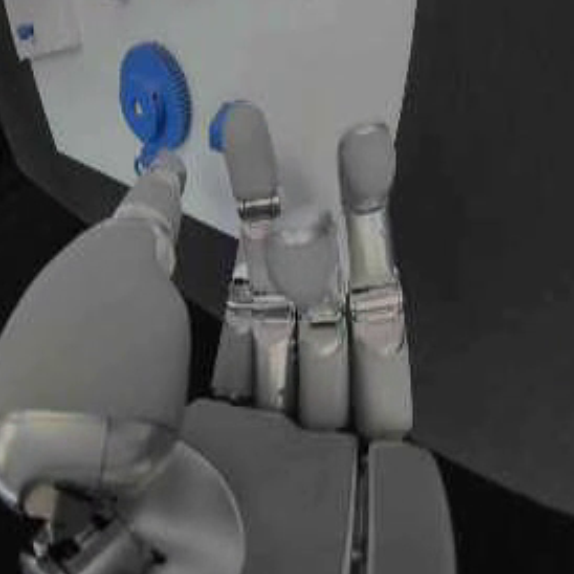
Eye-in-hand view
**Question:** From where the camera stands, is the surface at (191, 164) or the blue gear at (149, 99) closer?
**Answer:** the blue gear at (149, 99)

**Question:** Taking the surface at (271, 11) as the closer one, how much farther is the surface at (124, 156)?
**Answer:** 11.0 cm

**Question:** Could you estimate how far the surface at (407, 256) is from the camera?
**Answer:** 16.5 cm

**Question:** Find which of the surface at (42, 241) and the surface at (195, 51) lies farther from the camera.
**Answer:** the surface at (42, 241)

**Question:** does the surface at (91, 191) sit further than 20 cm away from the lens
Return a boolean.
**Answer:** true

